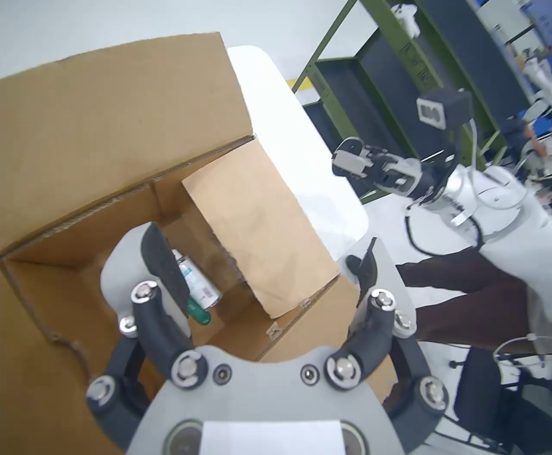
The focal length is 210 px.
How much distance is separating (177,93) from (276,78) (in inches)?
17.17

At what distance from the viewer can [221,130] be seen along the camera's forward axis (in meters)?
0.257

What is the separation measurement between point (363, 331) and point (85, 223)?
0.270 meters

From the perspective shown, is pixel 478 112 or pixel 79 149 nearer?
pixel 79 149

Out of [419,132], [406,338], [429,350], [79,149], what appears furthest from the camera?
[429,350]

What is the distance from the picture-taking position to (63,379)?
160 millimetres

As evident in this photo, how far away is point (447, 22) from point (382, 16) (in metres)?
0.426

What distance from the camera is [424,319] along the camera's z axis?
0.820 meters

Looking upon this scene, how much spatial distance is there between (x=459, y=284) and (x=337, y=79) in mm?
1042

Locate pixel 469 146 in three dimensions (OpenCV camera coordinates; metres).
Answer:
(0.622, -0.260, 0.592)

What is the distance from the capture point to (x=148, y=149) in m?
0.215

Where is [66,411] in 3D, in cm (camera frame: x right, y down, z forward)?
(-16.0, 14.4, 14.2)

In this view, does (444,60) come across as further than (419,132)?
No

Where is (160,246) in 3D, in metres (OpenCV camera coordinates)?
(-0.052, 0.008, 0.098)

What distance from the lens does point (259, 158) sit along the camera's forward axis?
285mm

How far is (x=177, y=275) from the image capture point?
10.1 cm

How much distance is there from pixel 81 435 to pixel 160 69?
0.335m

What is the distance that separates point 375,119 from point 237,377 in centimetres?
124.7

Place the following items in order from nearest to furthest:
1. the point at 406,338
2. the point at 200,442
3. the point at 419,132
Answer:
the point at 200,442 < the point at 406,338 < the point at 419,132

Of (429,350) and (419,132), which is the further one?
(429,350)

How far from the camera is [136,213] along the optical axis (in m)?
0.270

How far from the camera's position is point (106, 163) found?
0.196m

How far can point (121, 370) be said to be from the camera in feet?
0.226
